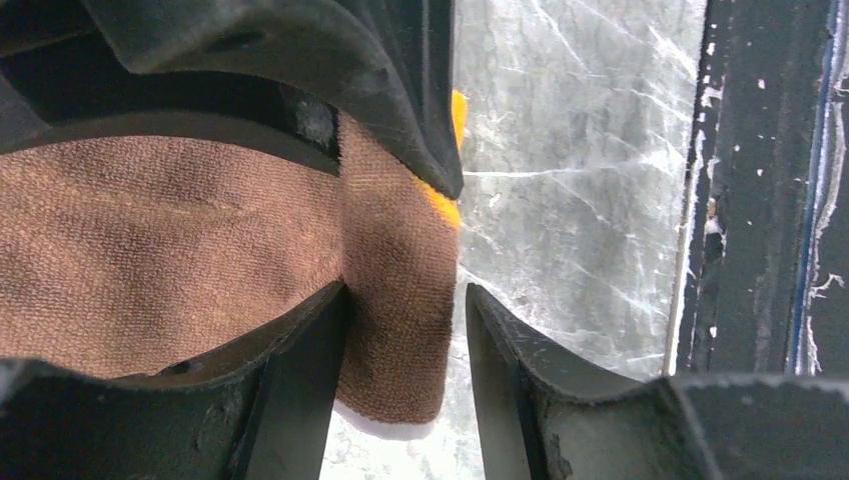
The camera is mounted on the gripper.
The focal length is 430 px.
**Is the gripper pointing at the brown cloth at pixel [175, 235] tightly enough, meaning within 5 centimetres? Answer yes or no.**
No.

